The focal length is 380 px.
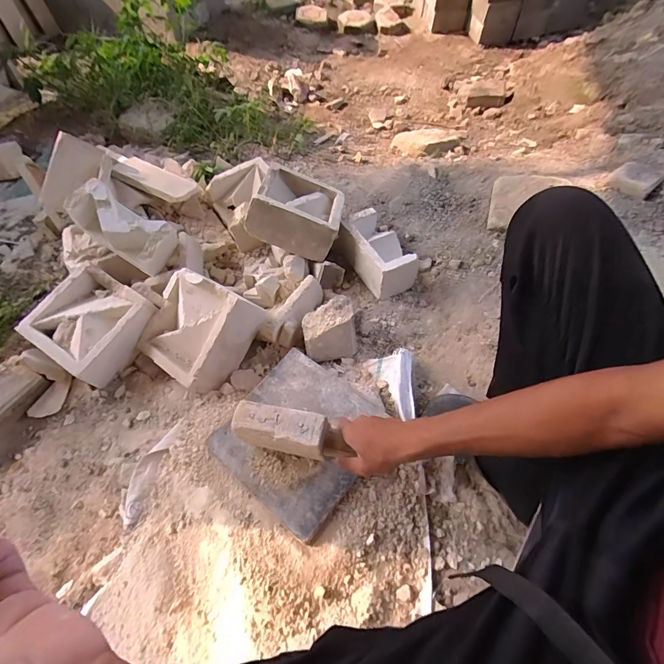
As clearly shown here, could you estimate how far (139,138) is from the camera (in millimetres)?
1303

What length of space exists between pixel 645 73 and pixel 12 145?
220.6cm

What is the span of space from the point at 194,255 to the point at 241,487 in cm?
56.2

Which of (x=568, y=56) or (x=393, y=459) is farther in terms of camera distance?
(x=568, y=56)

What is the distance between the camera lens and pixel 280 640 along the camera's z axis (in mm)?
510

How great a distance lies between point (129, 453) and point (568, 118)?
1.883m

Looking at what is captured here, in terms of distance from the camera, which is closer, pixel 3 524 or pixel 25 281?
pixel 3 524

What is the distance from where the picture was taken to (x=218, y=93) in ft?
5.565

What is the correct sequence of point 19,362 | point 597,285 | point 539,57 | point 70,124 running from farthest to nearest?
point 539,57, point 70,124, point 19,362, point 597,285

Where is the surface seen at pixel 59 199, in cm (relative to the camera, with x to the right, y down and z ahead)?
(-68.3, -33.2, 95.4)

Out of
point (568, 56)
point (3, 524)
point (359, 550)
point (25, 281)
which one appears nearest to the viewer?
point (359, 550)

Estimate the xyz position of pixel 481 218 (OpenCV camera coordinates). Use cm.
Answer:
(39.1, -29.7, 99.5)

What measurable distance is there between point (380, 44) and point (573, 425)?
2.484 meters

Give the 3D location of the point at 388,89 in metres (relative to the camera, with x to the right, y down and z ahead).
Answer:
(0.280, -1.214, 1.908)

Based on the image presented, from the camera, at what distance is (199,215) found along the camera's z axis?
3.464 ft

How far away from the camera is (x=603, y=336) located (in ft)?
1.373

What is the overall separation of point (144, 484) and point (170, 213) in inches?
28.81

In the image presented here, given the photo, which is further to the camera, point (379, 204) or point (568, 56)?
point (568, 56)

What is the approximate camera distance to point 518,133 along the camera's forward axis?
158.0cm

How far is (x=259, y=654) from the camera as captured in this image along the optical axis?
1.636 feet

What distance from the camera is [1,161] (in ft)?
4.046

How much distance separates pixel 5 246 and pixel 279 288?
86.3 centimetres

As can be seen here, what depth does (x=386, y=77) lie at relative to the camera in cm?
196.7
